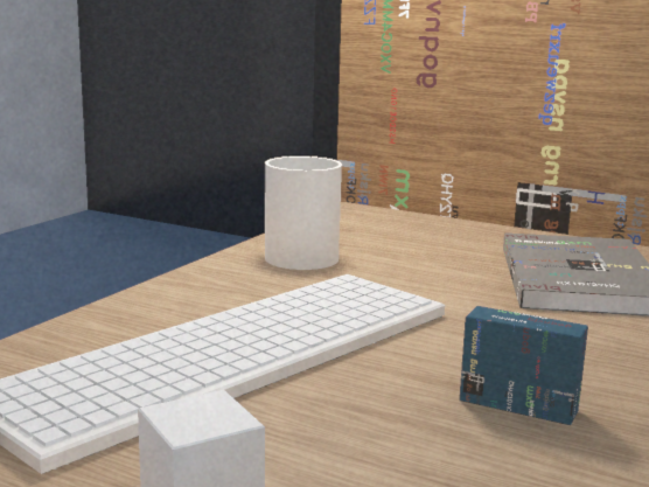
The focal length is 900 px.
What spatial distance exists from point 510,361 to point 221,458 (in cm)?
25.4

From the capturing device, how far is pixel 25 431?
0.606 m

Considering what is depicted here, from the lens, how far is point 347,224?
1.222 metres

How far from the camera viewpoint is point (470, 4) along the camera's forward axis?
119.3 cm

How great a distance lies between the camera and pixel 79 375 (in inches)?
27.40

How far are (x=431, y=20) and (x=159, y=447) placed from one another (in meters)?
0.852

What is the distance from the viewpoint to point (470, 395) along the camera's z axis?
2.283 ft

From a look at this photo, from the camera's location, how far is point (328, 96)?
8.916 feet

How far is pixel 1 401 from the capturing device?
25.41 inches

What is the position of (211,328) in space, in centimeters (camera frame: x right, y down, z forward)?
(-9.9, 7.5, 79.2)

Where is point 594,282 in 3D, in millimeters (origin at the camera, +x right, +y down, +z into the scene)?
(281, 40, 936)

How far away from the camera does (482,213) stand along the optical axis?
1.251m

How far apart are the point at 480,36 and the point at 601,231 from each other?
303 mm

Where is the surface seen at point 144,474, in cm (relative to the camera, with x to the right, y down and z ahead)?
(-11.1, 14.3, 55.5)

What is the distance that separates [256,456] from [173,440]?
52 mm

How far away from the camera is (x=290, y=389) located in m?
0.715
